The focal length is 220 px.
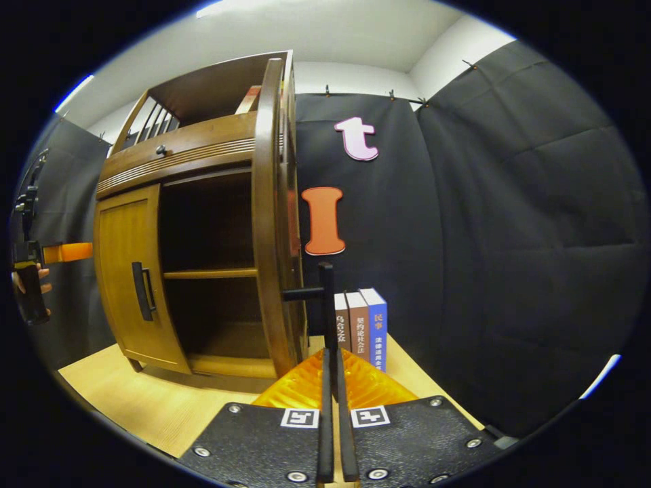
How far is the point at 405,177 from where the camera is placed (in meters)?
0.892

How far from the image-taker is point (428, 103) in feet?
2.797

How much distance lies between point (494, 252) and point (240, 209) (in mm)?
915

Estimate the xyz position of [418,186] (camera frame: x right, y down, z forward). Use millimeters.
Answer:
(421, -295, 885)

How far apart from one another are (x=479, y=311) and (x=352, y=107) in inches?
47.77

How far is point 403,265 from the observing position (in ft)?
2.874

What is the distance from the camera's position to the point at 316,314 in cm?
83.0

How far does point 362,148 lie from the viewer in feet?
2.936

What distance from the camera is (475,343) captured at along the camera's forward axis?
622mm

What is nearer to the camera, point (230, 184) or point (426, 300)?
point (230, 184)

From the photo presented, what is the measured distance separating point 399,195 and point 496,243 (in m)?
0.472

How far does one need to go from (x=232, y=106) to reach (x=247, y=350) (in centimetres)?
107.3

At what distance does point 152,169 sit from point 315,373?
1.759 feet

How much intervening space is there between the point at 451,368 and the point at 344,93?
5.450ft

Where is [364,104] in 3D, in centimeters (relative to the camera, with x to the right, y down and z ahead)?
(20.8, -84.0, 91.3)

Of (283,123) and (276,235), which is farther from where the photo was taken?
(283,123)

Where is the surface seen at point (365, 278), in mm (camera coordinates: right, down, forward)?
(169, 162, 883)

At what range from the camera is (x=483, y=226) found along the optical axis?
0.649 meters

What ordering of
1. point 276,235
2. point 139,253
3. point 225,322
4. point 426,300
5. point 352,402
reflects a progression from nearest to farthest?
point 352,402 < point 276,235 < point 139,253 < point 225,322 < point 426,300

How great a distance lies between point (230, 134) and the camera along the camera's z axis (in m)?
0.365

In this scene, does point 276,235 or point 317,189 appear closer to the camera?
point 276,235

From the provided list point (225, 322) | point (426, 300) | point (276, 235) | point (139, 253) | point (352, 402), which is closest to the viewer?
point (352, 402)

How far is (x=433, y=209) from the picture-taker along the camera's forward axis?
0.875 m
